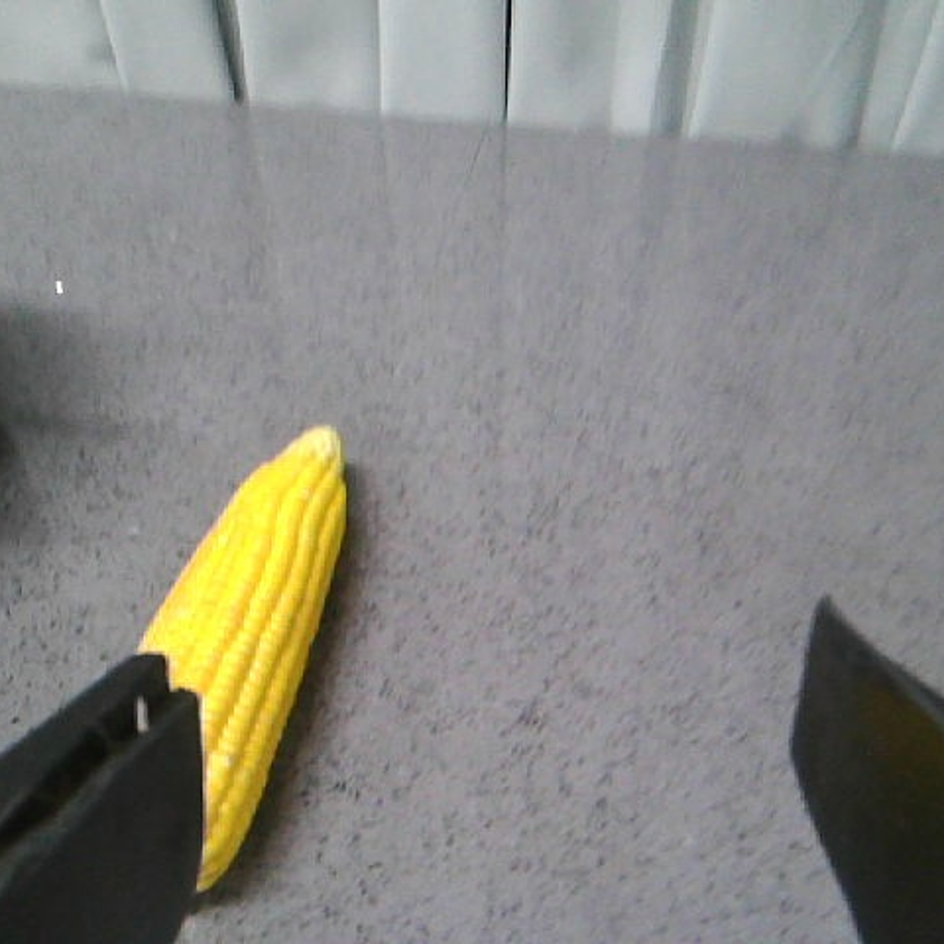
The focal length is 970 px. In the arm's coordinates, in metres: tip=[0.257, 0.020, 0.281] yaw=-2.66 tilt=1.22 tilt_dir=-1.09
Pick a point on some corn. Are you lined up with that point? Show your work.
Corn: pixel (233, 630)
Spot straight below the gripper: below the picture
Error right in the picture ~ -0.078 m
Error up in the picture ~ 0.119 m
Picture right, in the arm's axes = (cos(yaw), sin(yaw)) = (cos(-2.66), sin(-2.66)) = (-0.886, -0.463)
Picture up, in the arm's axes = (-sin(yaw), cos(yaw)) = (0.463, -0.886)
Move = error right * picture right + error up * picture up = -0.078 * (-0.886, -0.463) + 0.119 * (0.463, -0.886) = (0.124, -0.069) m
Goal = tip + move = (0.257, 0.020) + (0.124, -0.069) = (0.381, -0.049) m
Distance to move = sqrt(0.124**2 + (-0.069)**2) = 0.142 m
Lined up (within 0.02 m)? 0.142 >= 0.02, so no
